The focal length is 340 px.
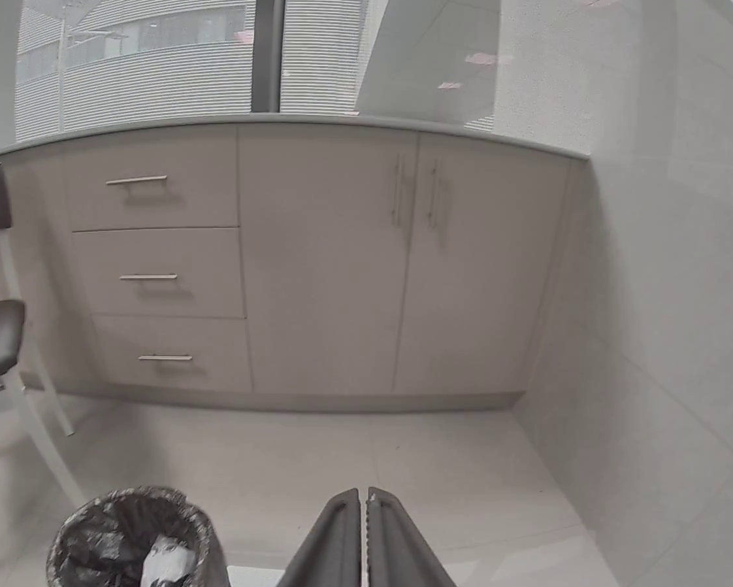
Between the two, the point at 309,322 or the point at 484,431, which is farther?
the point at 484,431

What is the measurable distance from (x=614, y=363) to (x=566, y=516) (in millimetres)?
395

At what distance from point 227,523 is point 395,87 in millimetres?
1331

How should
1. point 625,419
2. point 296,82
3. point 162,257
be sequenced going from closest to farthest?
1. point 625,419
2. point 162,257
3. point 296,82

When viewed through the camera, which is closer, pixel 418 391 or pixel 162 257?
pixel 162 257

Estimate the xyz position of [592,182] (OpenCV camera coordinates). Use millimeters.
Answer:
(516, -260, 678)

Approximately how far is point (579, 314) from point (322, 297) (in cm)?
61.0

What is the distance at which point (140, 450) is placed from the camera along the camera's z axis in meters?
0.740

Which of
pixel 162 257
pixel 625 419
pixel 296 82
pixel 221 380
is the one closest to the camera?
pixel 625 419

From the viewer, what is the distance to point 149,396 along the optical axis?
0.889 meters

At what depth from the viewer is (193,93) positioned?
1.061 meters

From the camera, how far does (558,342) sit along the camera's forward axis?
0.801 metres

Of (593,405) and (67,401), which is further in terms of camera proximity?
(67,401)

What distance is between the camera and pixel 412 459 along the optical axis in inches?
32.66

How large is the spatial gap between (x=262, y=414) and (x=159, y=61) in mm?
1308

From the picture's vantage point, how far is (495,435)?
930 mm

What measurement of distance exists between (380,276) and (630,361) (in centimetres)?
55.7

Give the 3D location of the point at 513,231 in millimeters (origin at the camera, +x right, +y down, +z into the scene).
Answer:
(331, -141, 730)

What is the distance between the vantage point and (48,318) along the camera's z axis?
0.723 m

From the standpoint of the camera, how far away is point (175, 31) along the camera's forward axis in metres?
0.954

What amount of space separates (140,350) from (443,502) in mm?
852

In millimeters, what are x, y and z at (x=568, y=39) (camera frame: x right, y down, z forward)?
(521, -659, 682)

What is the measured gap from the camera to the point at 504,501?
70.5cm
